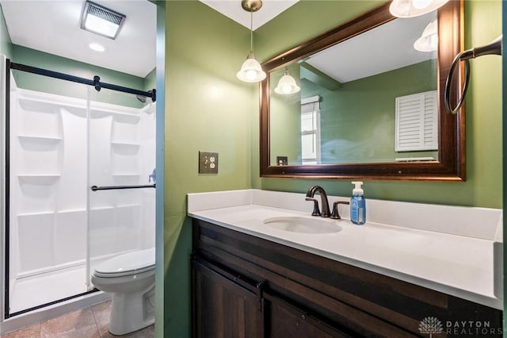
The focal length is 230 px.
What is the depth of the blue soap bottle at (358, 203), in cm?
101.7
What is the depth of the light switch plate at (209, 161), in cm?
138.8
